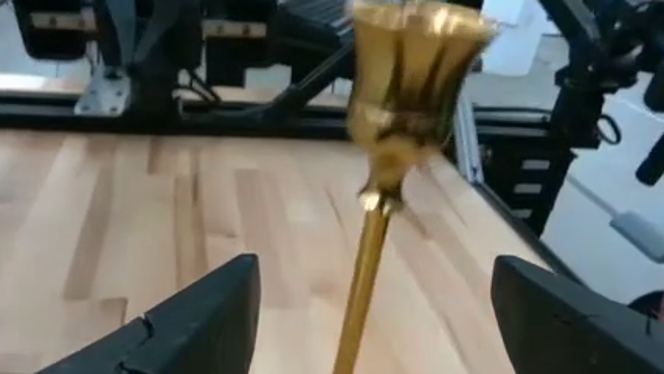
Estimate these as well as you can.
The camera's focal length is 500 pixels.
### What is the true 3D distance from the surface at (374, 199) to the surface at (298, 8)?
About 787 mm.

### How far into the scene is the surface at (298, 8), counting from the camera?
About 839 mm.

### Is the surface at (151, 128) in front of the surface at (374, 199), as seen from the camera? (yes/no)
No.

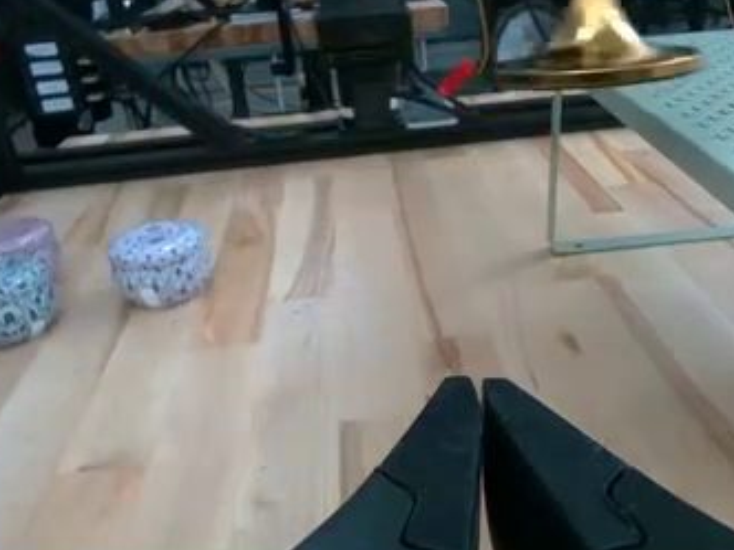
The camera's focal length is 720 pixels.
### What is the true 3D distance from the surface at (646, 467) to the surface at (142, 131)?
About 659 mm.

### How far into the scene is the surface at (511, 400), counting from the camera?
About 94 mm.

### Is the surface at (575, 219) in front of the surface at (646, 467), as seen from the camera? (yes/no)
No.

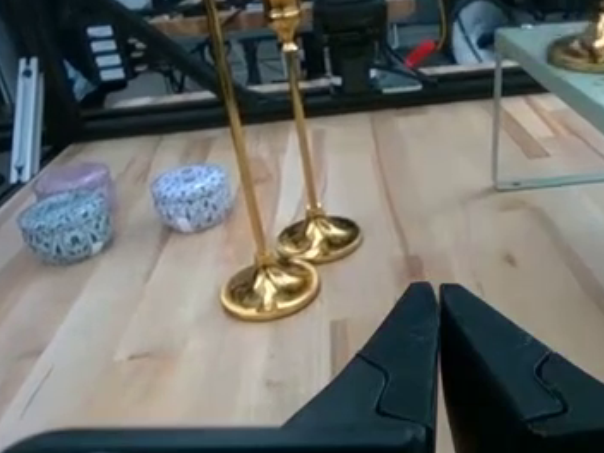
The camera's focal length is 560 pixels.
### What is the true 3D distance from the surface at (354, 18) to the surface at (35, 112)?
About 376 mm.

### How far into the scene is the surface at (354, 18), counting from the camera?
About 648 mm.

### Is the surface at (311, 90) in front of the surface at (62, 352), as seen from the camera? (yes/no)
No.

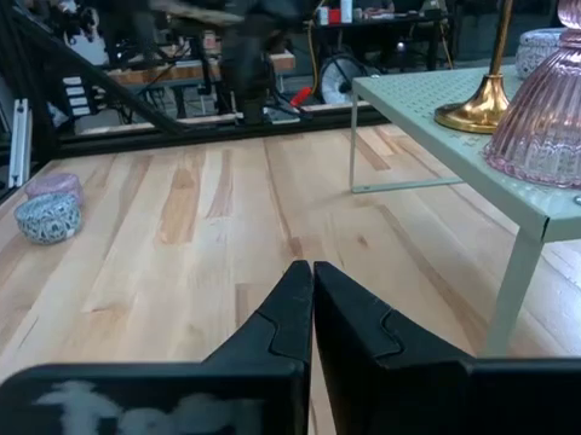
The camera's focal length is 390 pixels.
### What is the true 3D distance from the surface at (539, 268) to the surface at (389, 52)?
About 3632 mm.

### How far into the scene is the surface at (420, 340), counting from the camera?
About 65 mm.

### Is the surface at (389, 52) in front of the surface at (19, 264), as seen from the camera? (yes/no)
No.

